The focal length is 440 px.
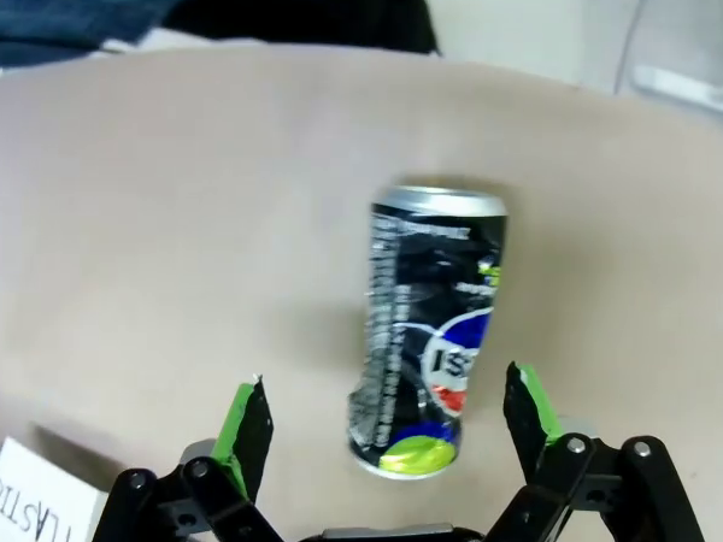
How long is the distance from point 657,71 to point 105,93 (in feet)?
0.965

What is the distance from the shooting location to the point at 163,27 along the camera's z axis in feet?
0.686

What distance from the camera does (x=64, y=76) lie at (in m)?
0.220

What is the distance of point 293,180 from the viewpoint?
20.2 cm

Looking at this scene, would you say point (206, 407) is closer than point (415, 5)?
No

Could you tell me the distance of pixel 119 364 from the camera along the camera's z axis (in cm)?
25.2

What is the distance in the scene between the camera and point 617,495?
0.288 feet

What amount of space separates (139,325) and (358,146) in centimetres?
16.6

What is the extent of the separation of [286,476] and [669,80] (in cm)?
29.6

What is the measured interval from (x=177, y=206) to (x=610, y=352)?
23.0cm

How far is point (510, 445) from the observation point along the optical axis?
20.5 centimetres

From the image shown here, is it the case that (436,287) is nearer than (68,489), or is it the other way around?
(436,287)

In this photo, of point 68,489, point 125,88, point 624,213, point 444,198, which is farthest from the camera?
point 68,489

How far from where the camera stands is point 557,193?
0.177 metres

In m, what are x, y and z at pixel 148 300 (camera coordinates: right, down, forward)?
(-0.123, 0.017, 0.235)

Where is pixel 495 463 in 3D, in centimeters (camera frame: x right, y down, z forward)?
(7.0, 10.1, 20.9)

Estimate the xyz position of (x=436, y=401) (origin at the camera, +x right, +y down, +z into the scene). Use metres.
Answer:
(0.029, 0.050, 0.161)

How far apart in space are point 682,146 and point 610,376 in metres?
0.116

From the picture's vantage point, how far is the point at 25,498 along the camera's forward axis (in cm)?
23.7

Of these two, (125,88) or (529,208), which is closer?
(529,208)

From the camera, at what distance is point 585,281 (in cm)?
18.1

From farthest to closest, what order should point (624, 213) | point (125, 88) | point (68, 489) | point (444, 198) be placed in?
point (68, 489) > point (125, 88) > point (624, 213) > point (444, 198)

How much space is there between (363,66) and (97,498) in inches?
12.48
